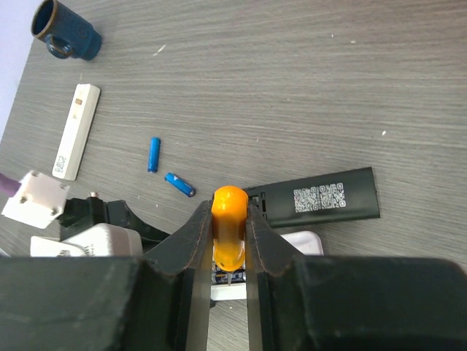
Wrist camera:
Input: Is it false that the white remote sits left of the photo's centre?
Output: no
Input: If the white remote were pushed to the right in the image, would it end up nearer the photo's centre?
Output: yes
